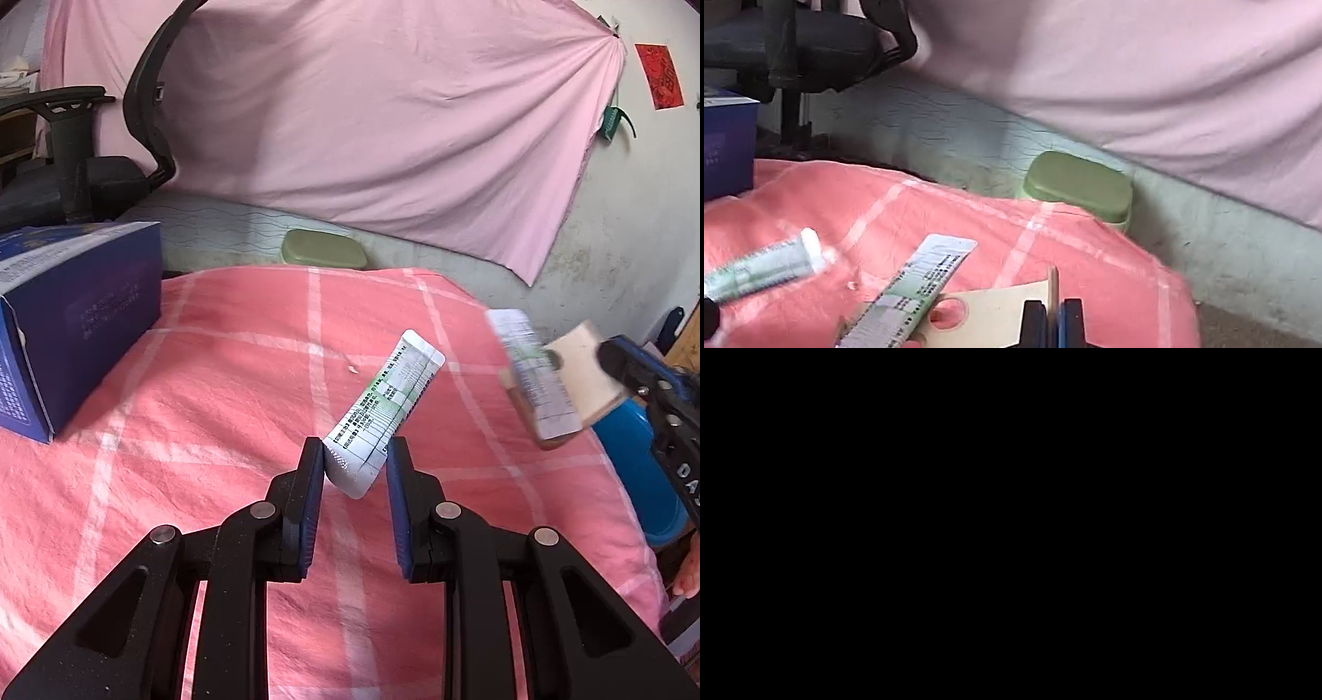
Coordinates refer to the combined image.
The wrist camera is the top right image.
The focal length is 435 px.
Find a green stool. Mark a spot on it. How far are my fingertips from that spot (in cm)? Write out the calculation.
Where the fingertips would meet: pixel (1054, 326), depth ≈ 12.9 cm
Green stool: pixel (1077, 186), depth ≈ 90.6 cm
Forward = object depth - fingertip depth = 90.6 - 12.9 = 77.7 cm
Right of the fingertips ≈ 5.6 cm
Down from the fingertips ≈ -7.7 cm
Distance = √(forward² + right² + down²) = √(77.7² + 5.6² + (-7.7)²) = 78.3 cm
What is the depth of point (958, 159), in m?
1.20
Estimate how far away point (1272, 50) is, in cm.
81.1
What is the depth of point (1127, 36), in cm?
90.7
